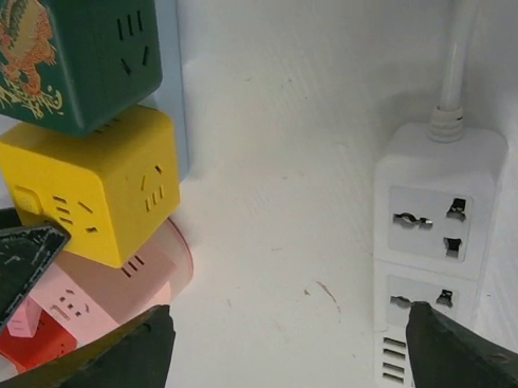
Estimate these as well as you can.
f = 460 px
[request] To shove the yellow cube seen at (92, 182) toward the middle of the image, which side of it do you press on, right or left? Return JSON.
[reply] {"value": "left"}
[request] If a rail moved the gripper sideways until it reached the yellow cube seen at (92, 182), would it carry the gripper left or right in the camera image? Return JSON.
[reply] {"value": "left"}
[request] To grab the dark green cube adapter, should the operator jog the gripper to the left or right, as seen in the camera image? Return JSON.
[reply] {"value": "left"}
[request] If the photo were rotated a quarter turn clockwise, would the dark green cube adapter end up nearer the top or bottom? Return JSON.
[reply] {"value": "top"}
